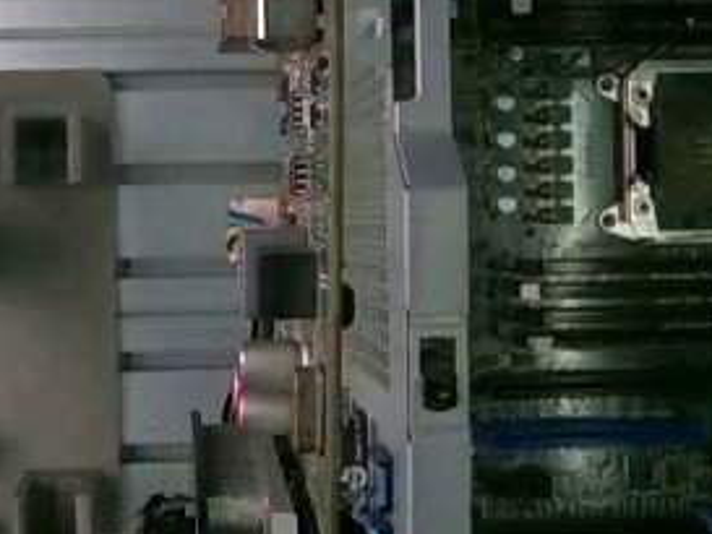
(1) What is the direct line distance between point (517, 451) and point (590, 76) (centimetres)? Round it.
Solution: 16 centimetres
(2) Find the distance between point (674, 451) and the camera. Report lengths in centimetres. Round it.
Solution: 45 centimetres
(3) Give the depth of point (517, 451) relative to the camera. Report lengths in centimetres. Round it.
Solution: 44 centimetres
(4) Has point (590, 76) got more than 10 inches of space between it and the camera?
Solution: yes
